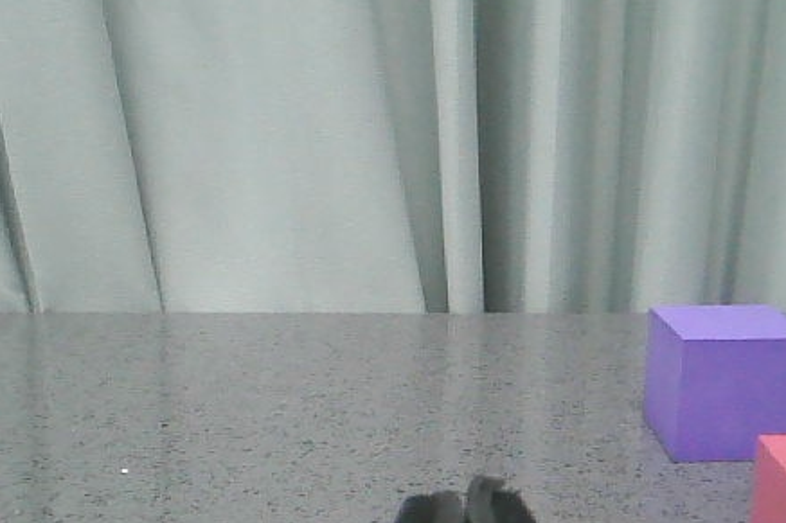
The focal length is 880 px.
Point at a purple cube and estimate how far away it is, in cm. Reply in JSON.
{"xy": [729, 367], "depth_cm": 39.7}
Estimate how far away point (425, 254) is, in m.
0.68
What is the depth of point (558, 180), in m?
0.66
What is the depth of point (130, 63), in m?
0.63
